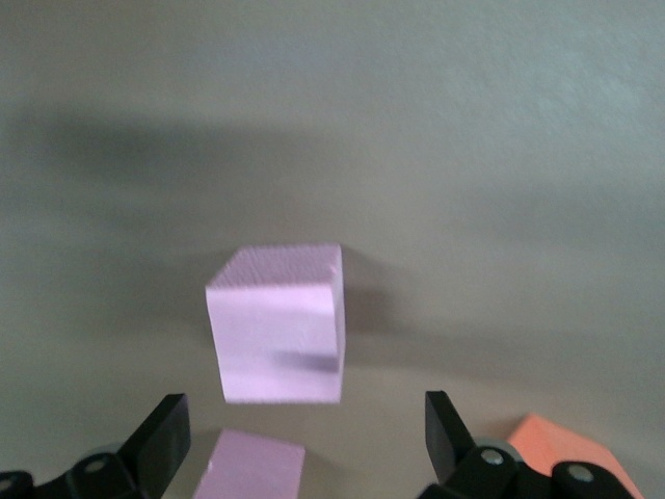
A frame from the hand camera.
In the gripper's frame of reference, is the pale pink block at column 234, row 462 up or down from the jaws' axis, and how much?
Move the gripper 10 cm down.

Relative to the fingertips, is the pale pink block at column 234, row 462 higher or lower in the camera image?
In the camera image, the pale pink block at column 234, row 462 appears lower than the fingertips.

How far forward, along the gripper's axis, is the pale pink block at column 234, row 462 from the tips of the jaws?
Something like 10 cm.

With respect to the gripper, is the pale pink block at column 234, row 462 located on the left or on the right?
From what I can see, left.

